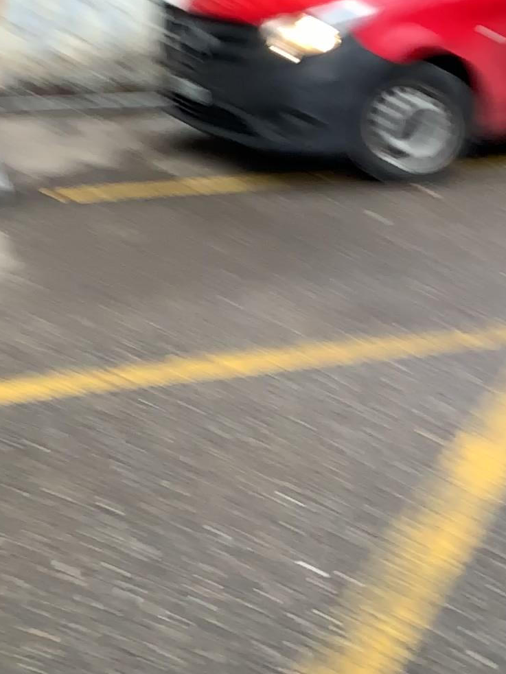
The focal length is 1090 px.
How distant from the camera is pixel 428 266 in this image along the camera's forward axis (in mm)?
4390

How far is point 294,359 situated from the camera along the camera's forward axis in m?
3.34

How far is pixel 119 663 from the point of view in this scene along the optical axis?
2119 millimetres

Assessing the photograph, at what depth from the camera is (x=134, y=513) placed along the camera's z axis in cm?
262

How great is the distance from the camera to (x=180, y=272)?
4278mm

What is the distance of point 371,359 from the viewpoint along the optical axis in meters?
3.36

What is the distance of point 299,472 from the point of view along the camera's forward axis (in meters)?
2.81

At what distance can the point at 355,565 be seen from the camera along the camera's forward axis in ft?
8.08

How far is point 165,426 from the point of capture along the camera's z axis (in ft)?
9.87
